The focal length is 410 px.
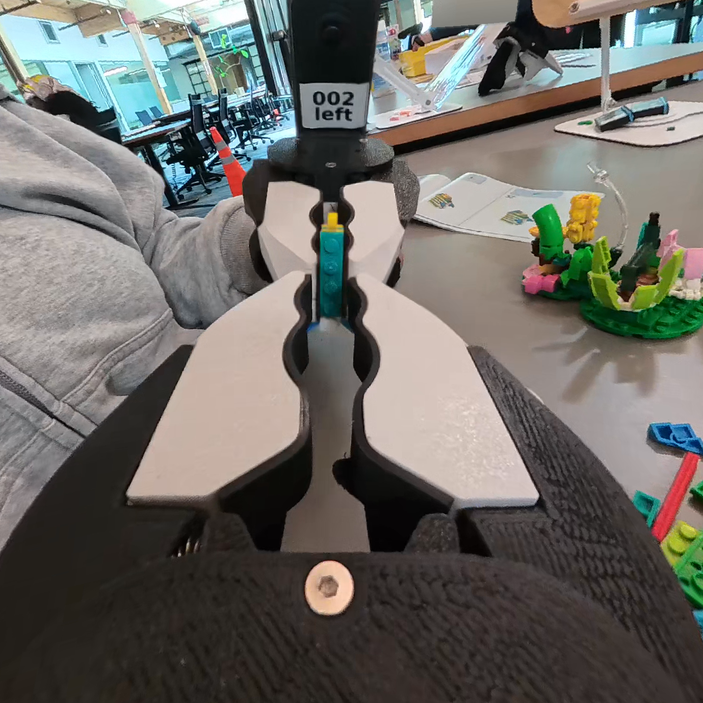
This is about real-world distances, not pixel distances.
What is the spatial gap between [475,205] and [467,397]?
438 millimetres

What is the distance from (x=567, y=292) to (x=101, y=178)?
339 mm

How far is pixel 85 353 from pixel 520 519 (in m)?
0.231

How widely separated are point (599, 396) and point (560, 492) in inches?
7.41

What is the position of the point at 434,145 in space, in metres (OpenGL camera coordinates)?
(0.159, 0.403, -0.757)

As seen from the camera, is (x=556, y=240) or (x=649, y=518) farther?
(x=556, y=240)

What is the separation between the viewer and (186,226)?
0.342m

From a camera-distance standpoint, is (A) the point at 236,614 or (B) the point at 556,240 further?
(B) the point at 556,240

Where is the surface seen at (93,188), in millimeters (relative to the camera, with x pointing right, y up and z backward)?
(-172, 110, -254)

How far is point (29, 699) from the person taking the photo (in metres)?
0.045

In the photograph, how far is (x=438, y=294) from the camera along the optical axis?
0.342 metres

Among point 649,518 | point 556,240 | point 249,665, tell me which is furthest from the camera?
point 556,240

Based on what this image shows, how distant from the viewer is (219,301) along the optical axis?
0.321m

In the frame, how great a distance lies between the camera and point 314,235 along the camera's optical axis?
0.169 meters

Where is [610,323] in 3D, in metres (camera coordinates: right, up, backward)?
(0.159, 0.020, -0.261)

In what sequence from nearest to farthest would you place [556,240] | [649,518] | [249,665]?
[249,665] < [649,518] < [556,240]

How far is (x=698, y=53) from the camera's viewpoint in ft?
2.215

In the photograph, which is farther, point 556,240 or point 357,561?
point 556,240

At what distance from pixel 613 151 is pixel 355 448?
0.620 m

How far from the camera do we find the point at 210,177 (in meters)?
4.344

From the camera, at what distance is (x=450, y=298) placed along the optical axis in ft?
1.098

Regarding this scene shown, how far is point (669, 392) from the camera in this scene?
0.222m

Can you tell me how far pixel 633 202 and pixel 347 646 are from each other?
47.5 centimetres
